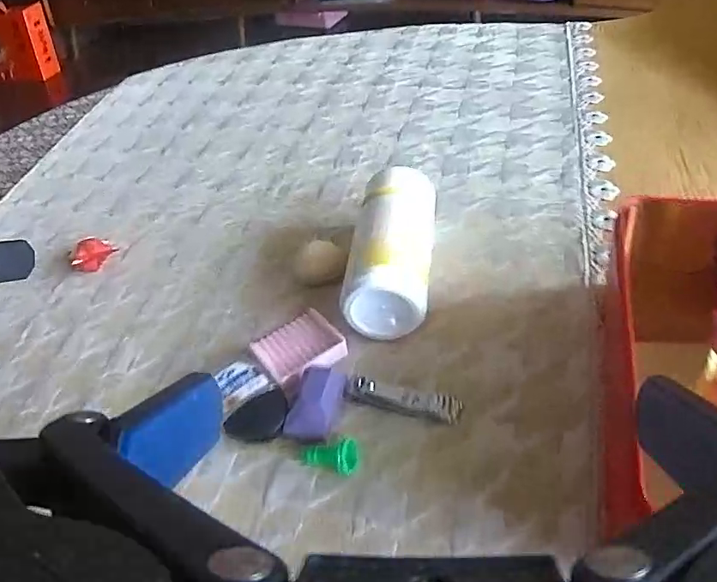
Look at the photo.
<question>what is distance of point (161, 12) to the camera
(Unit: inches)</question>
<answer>Approx. 80.0 inches.</answer>
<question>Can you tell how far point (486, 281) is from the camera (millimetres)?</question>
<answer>Approx. 366 millimetres.</answer>
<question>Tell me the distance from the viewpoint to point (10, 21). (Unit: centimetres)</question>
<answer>Approx. 212.8 centimetres.</answer>
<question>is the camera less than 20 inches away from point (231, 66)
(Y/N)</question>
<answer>N.</answer>
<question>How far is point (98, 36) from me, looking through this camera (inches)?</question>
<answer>Approx. 92.3 inches.</answer>
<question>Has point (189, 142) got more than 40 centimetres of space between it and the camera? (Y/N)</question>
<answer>Y.</answer>
